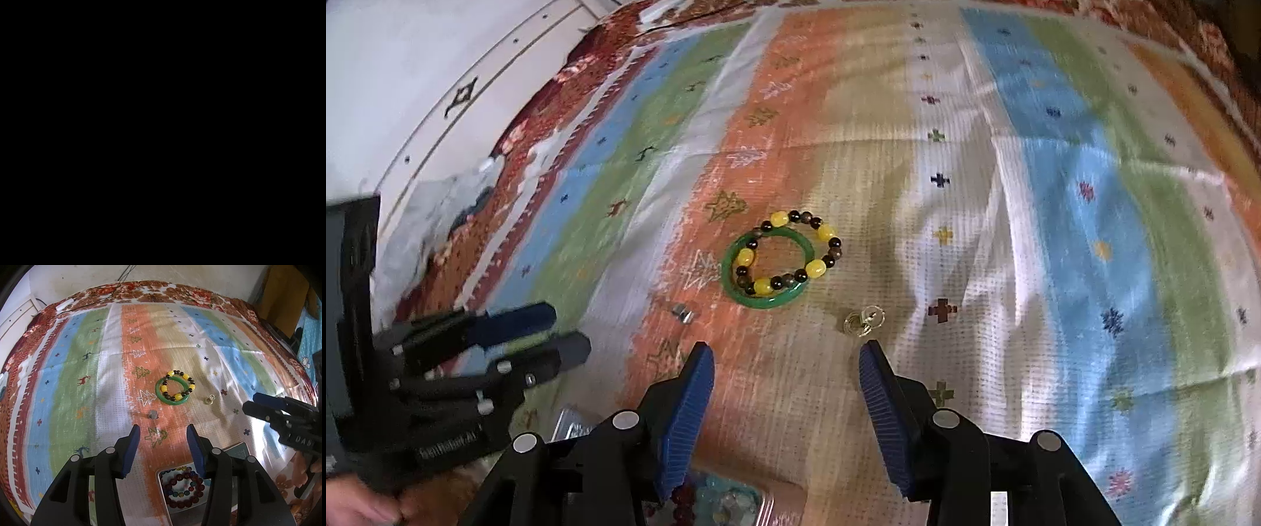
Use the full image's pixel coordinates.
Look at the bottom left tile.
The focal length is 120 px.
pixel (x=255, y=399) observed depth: 0.157 metres
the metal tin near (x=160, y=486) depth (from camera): 0.164 metres
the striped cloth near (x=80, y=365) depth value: 0.265 metres
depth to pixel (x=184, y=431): 0.224 metres
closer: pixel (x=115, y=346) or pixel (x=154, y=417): pixel (x=154, y=417)
